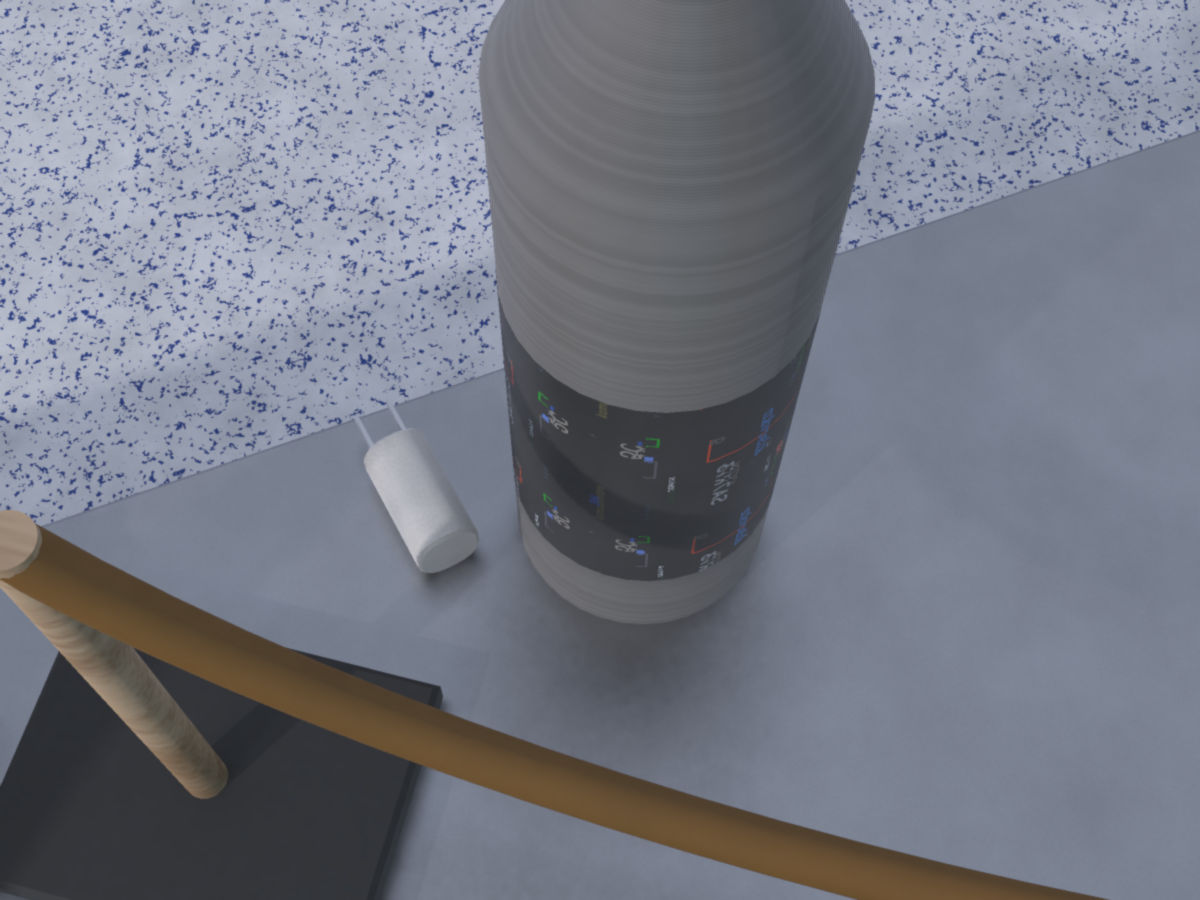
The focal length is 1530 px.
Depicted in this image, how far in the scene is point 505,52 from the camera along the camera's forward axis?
32.7 centimetres

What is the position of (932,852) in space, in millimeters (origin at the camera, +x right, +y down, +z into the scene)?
(107, 130, 494)

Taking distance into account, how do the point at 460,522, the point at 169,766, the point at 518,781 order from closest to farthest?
the point at 518,781, the point at 169,766, the point at 460,522

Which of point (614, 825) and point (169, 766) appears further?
point (169, 766)

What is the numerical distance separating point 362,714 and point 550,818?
155 mm

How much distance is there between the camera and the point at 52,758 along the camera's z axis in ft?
1.60

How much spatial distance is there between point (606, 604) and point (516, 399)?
0.11 m

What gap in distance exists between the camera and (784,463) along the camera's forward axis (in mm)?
556

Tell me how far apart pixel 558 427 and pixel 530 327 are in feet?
0.14

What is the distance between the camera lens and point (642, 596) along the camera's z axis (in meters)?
0.50

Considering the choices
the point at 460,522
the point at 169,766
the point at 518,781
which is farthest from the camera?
the point at 460,522

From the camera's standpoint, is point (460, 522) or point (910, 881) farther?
point (460, 522)

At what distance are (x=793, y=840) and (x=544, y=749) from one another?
2.58 inches

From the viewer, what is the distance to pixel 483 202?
1.38m

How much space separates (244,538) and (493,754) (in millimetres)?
203

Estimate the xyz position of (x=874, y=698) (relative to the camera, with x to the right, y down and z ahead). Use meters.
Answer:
(0.093, 0.084, 0.517)

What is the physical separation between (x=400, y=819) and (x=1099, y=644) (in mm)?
244

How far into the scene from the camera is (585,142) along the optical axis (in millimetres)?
313

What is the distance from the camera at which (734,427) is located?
1.334 feet

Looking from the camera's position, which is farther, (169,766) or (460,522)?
(460,522)

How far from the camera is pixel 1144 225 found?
23.81 inches

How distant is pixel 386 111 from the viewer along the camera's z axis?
1425 millimetres

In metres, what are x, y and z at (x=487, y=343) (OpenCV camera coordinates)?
(-0.097, -0.091, 1.314)
